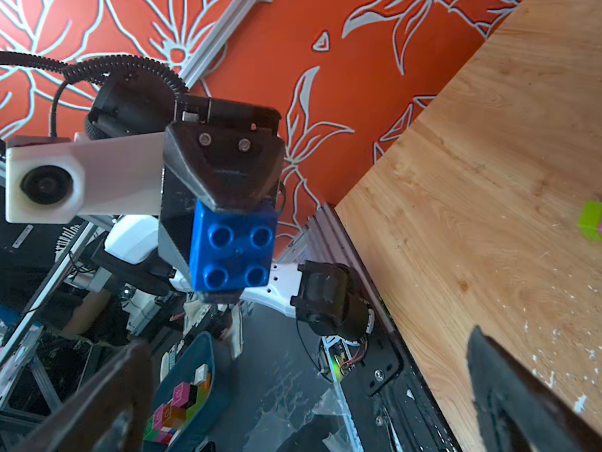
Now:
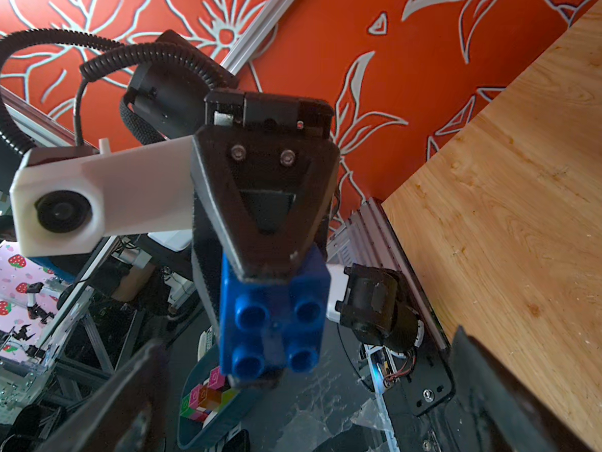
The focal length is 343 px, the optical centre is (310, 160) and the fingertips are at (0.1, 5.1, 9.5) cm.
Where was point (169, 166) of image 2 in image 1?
[144, 151]
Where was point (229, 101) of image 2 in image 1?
[196, 103]
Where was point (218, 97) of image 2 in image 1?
[187, 99]
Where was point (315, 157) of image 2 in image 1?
[266, 143]
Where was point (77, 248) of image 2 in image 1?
[58, 219]
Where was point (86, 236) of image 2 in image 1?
[67, 208]
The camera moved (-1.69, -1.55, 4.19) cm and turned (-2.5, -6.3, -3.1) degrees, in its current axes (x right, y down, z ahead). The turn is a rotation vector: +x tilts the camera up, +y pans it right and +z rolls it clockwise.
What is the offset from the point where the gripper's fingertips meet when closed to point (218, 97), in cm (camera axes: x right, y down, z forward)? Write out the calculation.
In image 1: (187, 99)
Lens distortion: small, but non-square pixels can throw off triangulation
Depth by eye ≈ 16.2 cm
Right of the camera ≈ -4.3 cm
Down from the camera ≈ -2.8 cm
From the fingertips = (right, down, depth) − fingertips = (-4.3, -2.8, 16.2) − (0.1, 5.1, 9.5) = (-4.4, -7.9, 6.7) cm
If I closed now, would that point be between the fingertips? no
